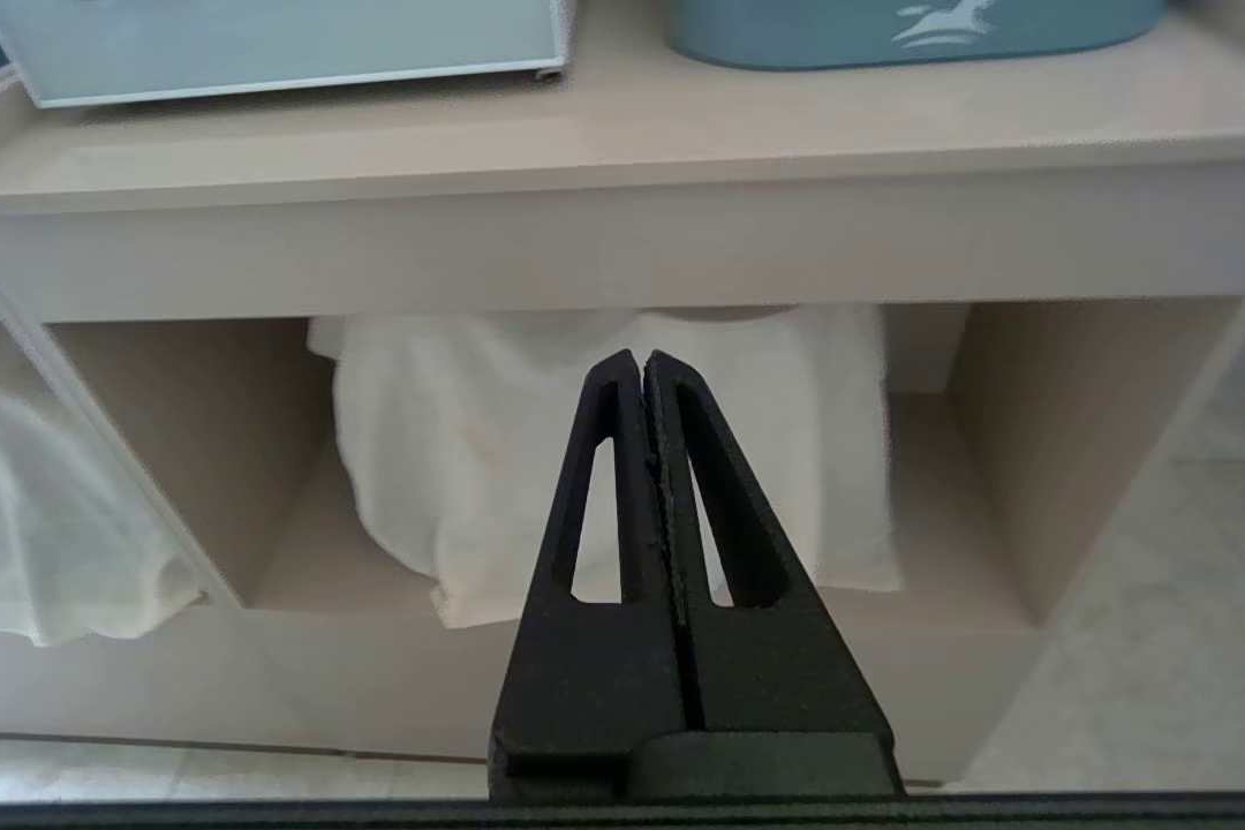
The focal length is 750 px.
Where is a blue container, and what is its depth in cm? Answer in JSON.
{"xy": [825, 36], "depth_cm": 47.2}
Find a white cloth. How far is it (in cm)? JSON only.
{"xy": [457, 382], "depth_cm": 67.7}
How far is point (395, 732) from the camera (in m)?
1.01
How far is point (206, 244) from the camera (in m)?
0.48
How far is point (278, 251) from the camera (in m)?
0.48
